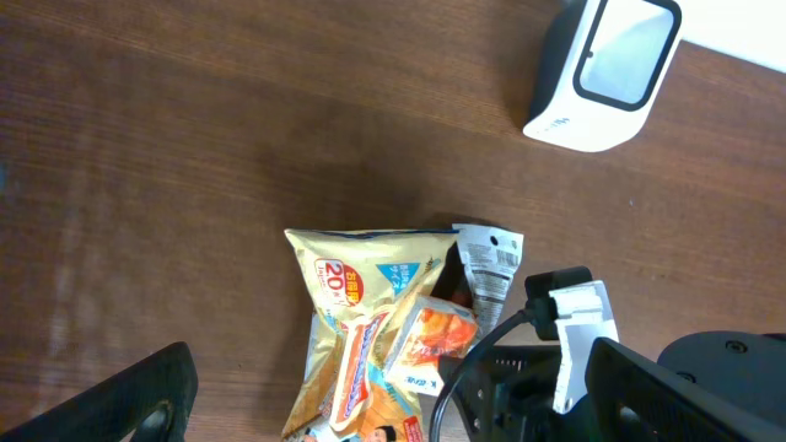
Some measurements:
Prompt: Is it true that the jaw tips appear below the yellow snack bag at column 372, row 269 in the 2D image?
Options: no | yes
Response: yes

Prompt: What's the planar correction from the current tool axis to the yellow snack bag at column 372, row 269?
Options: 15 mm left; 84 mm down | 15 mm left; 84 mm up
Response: 15 mm left; 84 mm down

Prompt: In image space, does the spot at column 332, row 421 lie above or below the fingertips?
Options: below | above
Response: below

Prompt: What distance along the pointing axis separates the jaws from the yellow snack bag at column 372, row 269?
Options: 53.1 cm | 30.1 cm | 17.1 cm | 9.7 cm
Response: 17.1 cm

